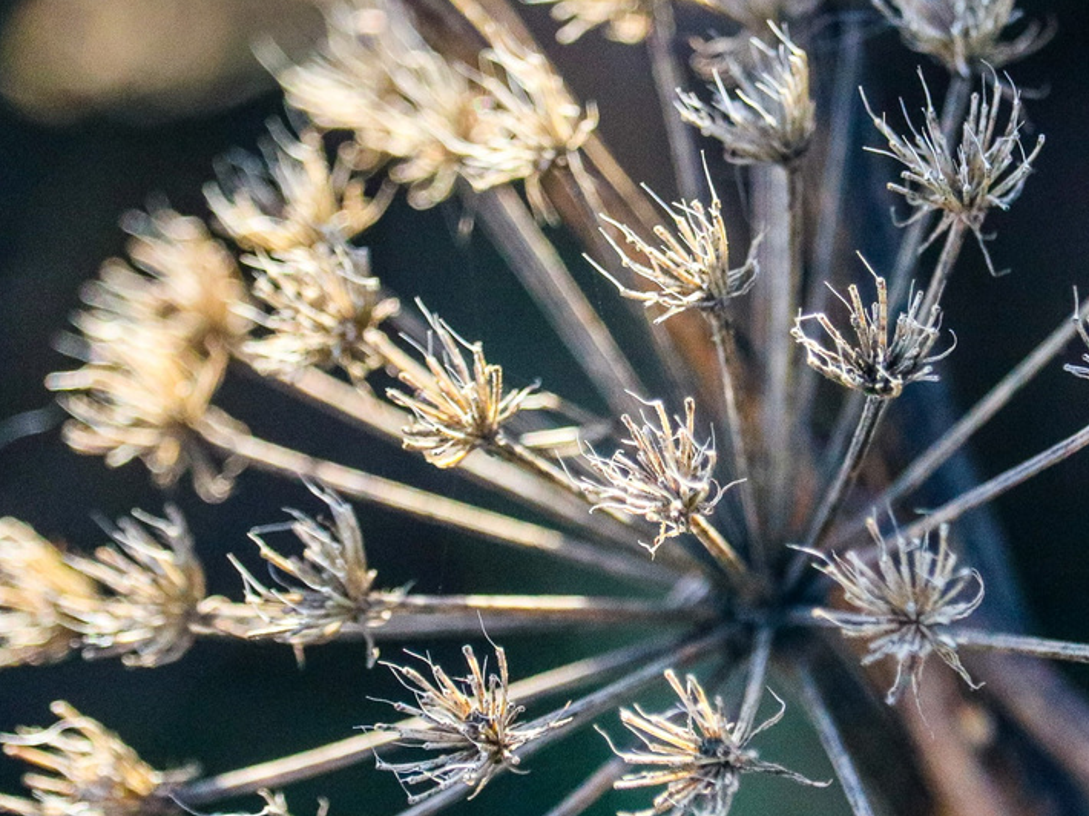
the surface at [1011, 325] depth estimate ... 0.192 m
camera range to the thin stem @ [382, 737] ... 0.125 m
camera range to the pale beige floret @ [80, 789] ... 0.133 m
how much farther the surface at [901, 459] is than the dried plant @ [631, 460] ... 0.023 m
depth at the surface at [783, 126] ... 0.123 m
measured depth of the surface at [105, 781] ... 0.134 m
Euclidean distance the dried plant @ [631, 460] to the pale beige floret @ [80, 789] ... 0.049 m
